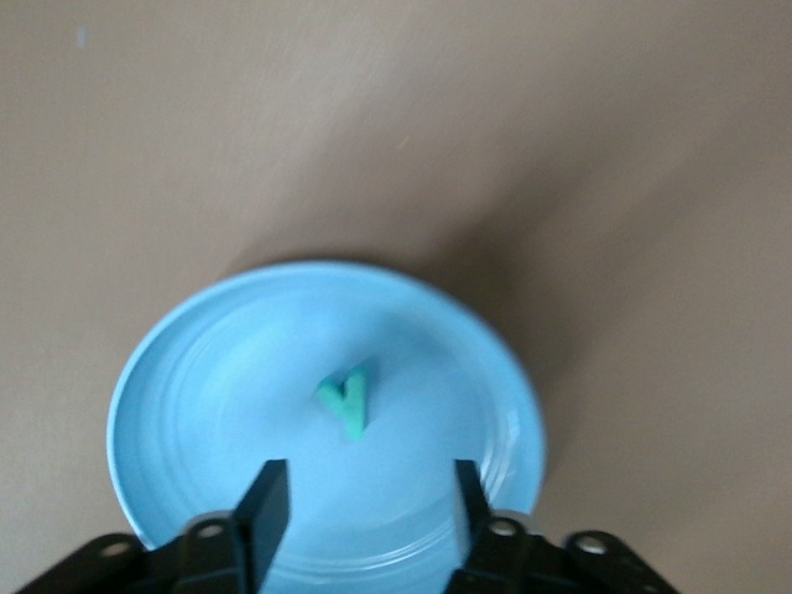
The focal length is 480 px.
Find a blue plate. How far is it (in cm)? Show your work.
Position in the image: (215, 399)
Edge pixels: (108, 428), (541, 428)
Span in pixels = 541 − 108 = 433 px
Real span ≈ 19.3 cm
Depth = focal length × real span ÷ span in pixels = 480 × 19.3 ÷ 433 = 21.4 cm
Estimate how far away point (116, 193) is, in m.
0.205
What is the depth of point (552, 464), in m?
0.252
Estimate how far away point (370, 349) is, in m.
0.221
